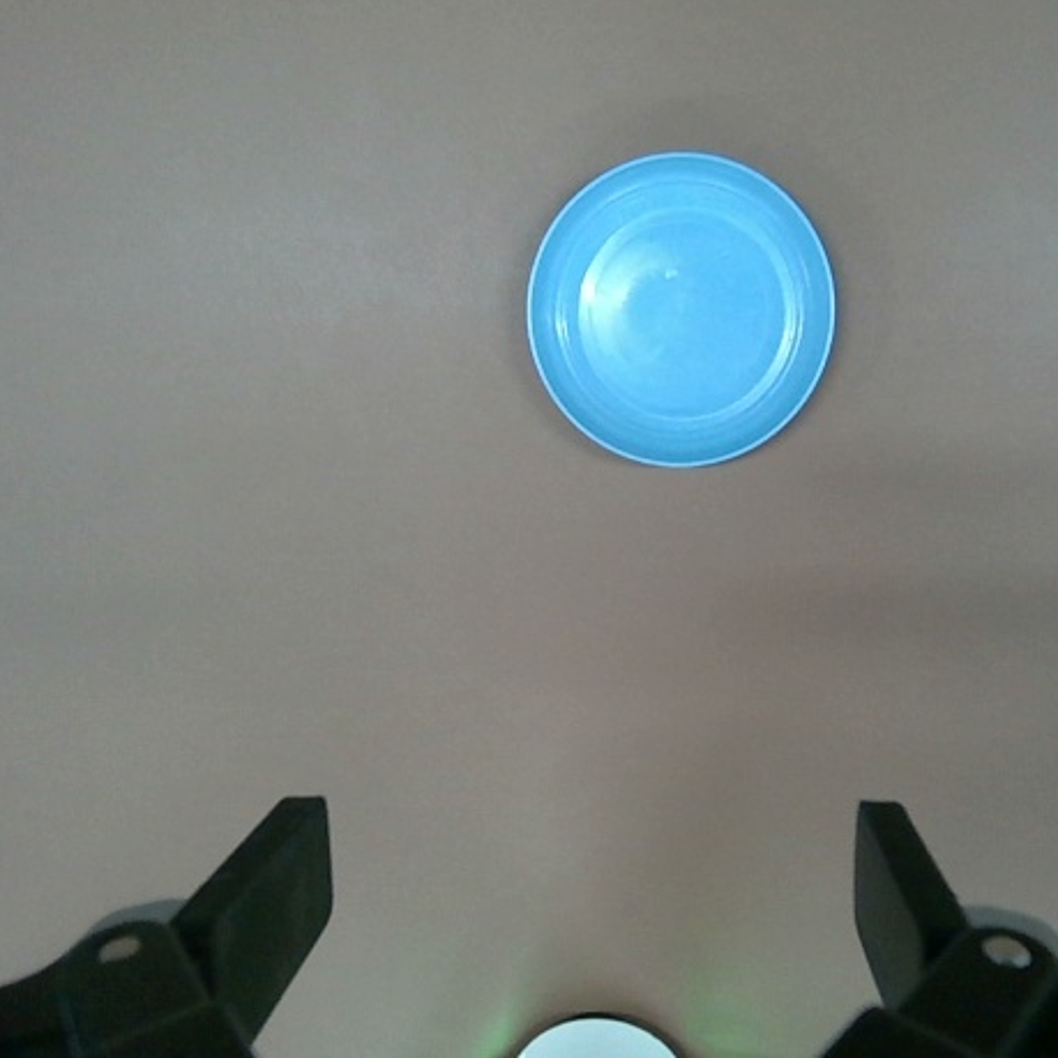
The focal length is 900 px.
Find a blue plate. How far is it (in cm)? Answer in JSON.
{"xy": [678, 291], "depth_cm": 59.4}
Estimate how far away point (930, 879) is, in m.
0.12
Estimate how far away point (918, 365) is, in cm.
60.6
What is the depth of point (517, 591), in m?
0.64
